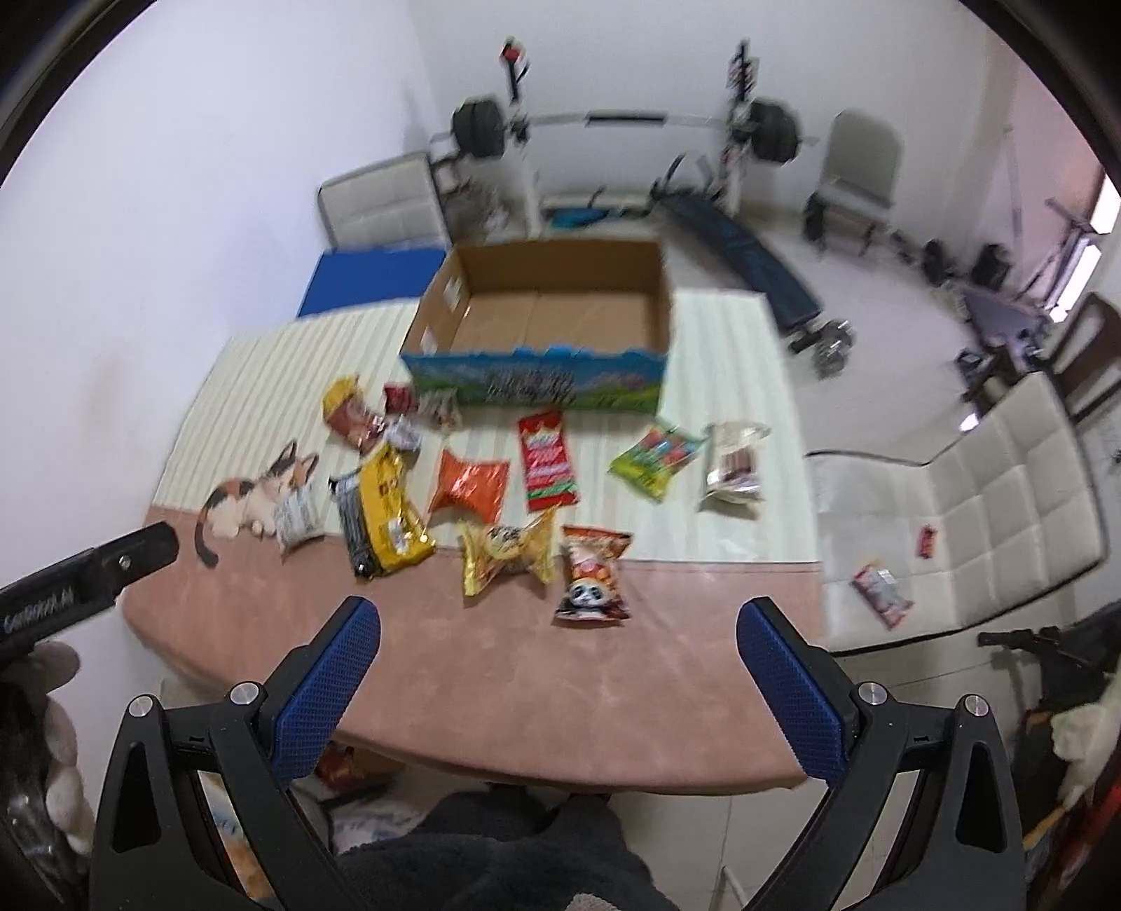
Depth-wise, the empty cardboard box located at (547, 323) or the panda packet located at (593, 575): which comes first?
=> the panda packet
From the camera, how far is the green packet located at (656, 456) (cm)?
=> 55.9 cm
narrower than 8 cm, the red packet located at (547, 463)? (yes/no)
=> yes
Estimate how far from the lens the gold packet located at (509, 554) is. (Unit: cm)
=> 49.9 cm
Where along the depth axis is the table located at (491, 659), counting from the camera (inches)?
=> 18.7 in
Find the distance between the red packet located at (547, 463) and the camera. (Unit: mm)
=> 563 mm
